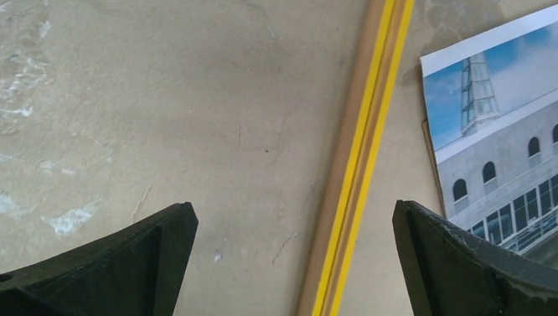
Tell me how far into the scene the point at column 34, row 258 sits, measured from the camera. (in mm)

213 mm

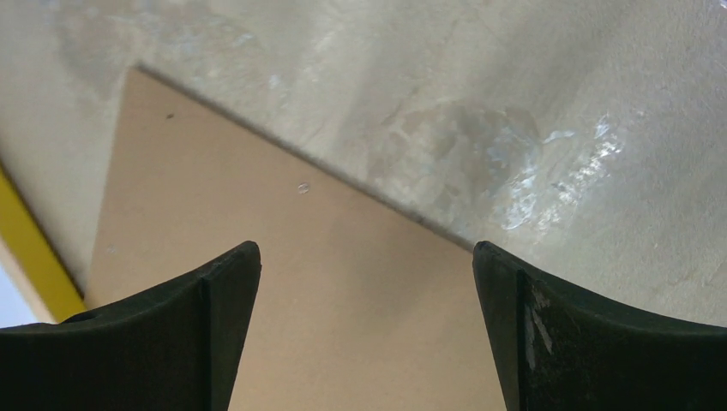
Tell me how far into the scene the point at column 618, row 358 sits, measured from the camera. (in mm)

63 mm

